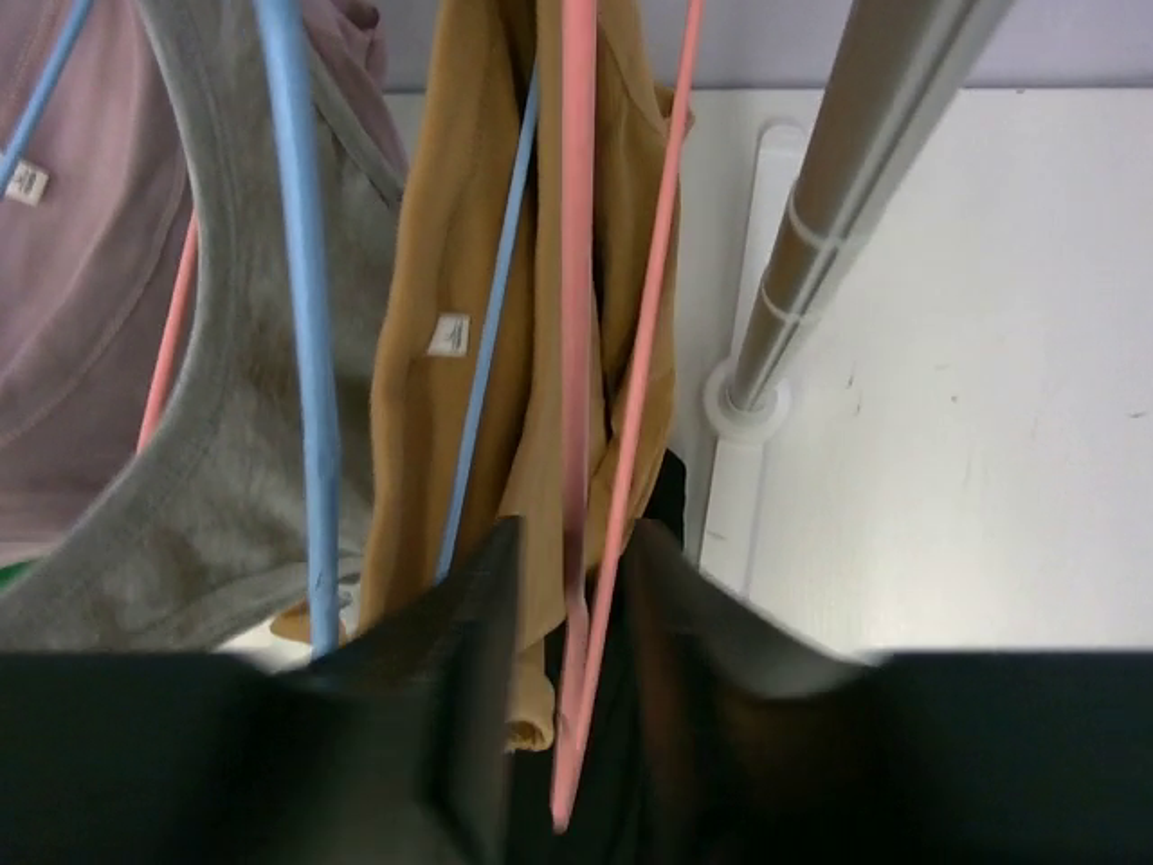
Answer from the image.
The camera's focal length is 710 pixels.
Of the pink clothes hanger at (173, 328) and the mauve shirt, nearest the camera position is the pink clothes hanger.
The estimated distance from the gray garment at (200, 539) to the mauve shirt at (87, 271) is 0.109m.
